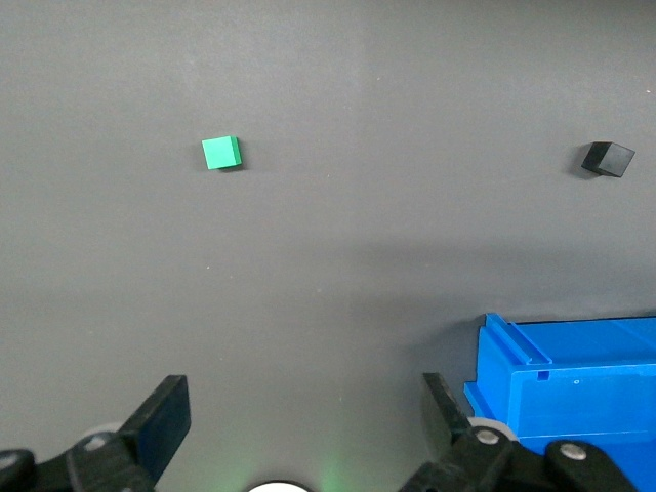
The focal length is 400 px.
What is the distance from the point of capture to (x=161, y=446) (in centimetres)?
12.7

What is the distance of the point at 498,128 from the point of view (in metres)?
0.51

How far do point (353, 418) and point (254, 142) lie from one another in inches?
17.29

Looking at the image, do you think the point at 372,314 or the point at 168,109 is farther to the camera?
the point at 372,314

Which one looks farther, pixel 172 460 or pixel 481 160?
pixel 172 460

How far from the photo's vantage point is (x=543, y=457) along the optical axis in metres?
0.10

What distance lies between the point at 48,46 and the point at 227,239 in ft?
1.04

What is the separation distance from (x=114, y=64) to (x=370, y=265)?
1.368 ft

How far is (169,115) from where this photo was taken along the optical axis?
504mm

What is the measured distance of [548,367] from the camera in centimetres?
44.3

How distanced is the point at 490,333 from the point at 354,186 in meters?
0.28

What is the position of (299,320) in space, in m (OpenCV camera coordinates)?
(-0.046, 0.102, 0.578)

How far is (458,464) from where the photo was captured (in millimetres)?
91

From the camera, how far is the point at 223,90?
0.50 m

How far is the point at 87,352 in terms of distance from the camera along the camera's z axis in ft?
1.93

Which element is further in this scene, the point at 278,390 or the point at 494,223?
the point at 278,390

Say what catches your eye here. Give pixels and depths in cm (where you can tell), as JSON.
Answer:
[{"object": "black cube", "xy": [608, 158], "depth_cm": 49.7}, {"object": "blue bin", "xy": [575, 379]}, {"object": "green cube", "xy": [220, 154], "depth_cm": 48.5}]

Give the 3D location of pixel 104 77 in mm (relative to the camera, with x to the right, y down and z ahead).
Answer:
(-284, -216, 492)
